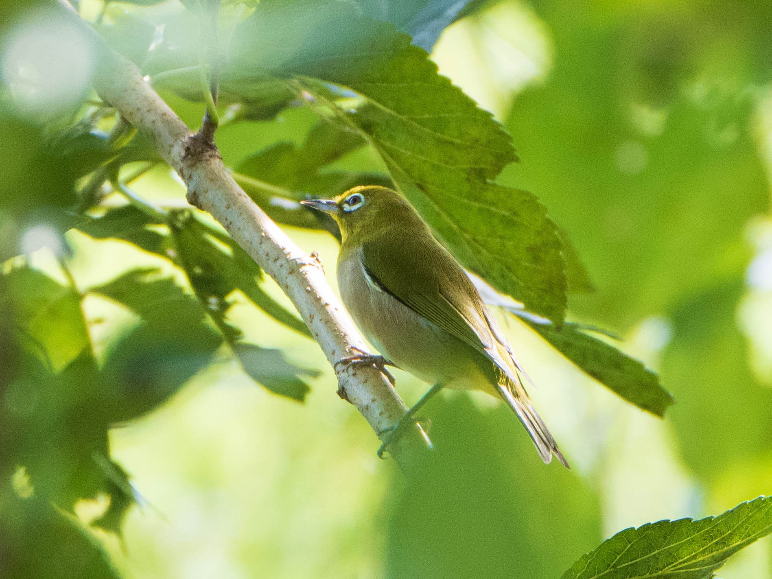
Measure how much further back the small green bird at column 422, row 306 is relative to the point at column 33, row 378. 0.055 metres
Measure how much further back the point at column 368, row 317 is relative to the point at column 117, row 149. 0.067 metres
What's the depth of the dark shadowed leaf at column 217, row 304 in this frame? 0.292 metres
please estimate depth for the point at column 373, row 305 0.330 metres
Not the pixel distance, the real one: how far is the point at column 117, row 149 from the small green bird at column 422, row 306? 0.109 metres
